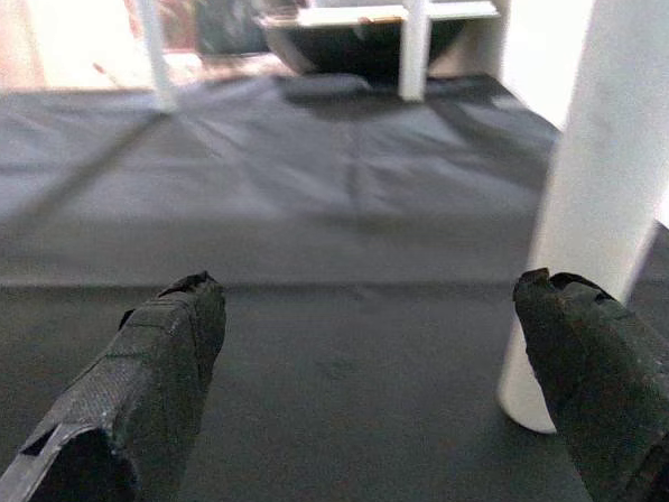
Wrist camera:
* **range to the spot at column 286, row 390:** 25.6 centimetres
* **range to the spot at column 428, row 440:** 22.8 centimetres
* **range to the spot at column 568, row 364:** 8.1 centimetres
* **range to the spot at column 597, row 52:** 16.1 centimetres
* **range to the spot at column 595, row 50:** 16.1 centimetres
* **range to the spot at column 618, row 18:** 15.1 centimetres
